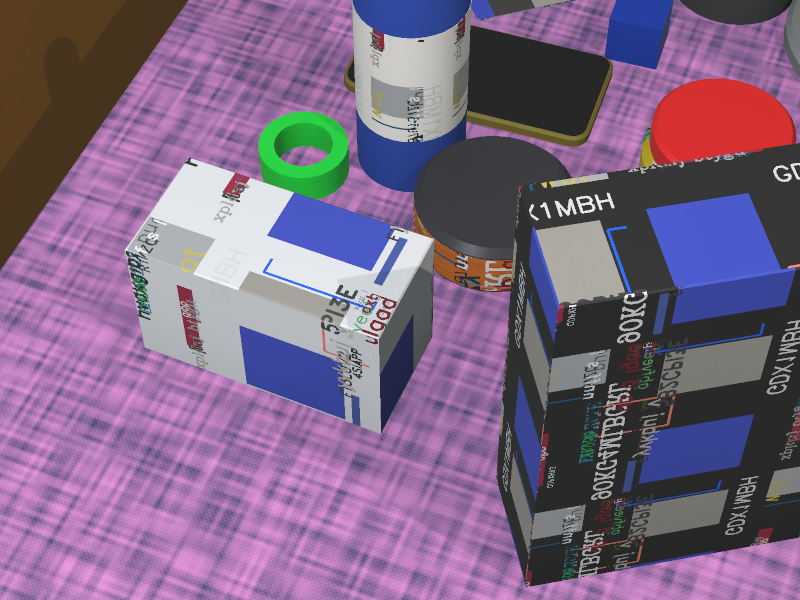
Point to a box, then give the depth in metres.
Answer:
(283, 292), 0.789 metres

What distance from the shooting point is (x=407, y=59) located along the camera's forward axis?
85.2 centimetres

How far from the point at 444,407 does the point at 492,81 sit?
0.220 metres

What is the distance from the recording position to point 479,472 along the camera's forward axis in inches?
32.41

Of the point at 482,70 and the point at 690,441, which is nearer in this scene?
the point at 690,441

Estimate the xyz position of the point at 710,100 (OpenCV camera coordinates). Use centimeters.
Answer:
(14.8, -9.5, 81.3)

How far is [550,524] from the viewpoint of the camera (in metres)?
0.742

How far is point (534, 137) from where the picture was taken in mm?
954

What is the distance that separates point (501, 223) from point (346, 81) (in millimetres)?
156

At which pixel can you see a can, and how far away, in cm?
[478,206], 88.0 cm

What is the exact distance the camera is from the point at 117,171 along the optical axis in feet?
3.091

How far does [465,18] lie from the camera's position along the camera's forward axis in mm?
852

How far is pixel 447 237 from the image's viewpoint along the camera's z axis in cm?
86.9

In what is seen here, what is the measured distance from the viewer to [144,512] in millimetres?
810

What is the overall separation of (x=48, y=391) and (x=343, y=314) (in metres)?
0.170

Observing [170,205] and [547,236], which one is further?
[170,205]

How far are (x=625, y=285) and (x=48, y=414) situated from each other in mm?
345

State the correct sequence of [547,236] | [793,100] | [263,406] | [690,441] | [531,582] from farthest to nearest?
1. [793,100]
2. [263,406]
3. [531,582]
4. [690,441]
5. [547,236]

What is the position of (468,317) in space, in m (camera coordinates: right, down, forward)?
(0.035, 0.009, 0.880)
